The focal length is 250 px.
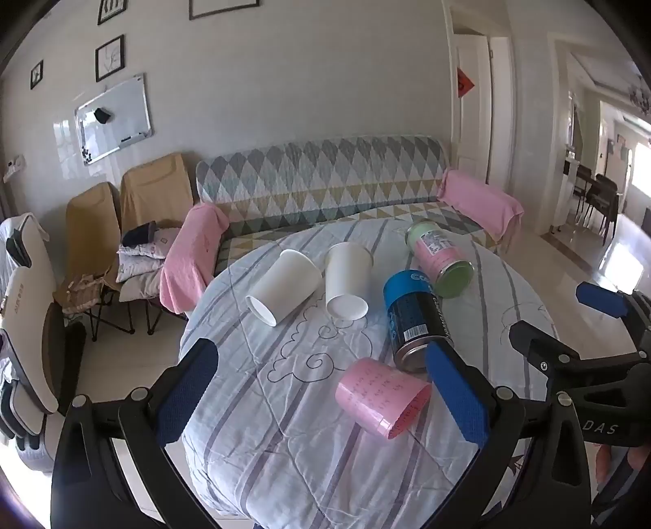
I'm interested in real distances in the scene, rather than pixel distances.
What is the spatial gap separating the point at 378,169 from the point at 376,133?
0.31 metres

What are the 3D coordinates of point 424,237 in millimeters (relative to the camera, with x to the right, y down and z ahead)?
(163, -48, 366)

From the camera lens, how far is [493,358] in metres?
0.23

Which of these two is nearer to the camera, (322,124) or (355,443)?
(355,443)

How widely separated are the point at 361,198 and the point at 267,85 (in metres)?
0.89

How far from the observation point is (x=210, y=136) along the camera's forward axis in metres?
1.23

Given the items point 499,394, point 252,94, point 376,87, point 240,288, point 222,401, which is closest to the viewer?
point 499,394

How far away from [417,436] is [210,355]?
0.662 feet

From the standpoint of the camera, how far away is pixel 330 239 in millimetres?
491

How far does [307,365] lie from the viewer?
0.27 m

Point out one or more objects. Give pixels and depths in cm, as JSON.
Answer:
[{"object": "blue-black can", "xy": [415, 318], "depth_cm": 23.7}, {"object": "patterned sofa", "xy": [326, 179], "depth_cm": 134.3}, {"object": "pink cup", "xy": [381, 399], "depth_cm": 17.4}, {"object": "pink-green jar", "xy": [442, 261], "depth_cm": 31.4}, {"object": "striped quilted cover", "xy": [285, 427], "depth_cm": 20.5}]

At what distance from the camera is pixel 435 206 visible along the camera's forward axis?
1438 mm

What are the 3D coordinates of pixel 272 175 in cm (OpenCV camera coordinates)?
(-25.6, -50.3, 127.7)

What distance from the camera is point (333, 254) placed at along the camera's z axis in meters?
0.34

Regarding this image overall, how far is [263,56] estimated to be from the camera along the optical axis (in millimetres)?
1032

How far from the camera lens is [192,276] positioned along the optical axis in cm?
79.6

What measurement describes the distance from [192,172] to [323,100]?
2.964ft

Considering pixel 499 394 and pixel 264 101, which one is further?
pixel 264 101
